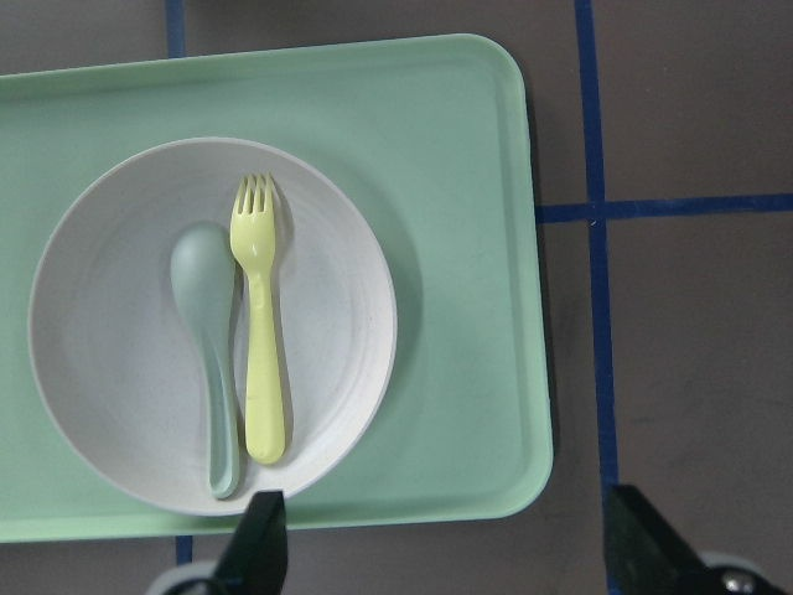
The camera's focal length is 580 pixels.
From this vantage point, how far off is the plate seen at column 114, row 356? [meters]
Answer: 0.328
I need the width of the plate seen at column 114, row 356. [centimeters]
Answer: 19.7
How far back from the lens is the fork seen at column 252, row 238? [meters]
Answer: 0.310
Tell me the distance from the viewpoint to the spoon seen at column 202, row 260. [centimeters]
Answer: 31.1
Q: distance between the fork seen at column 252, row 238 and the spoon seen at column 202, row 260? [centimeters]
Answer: 2.9
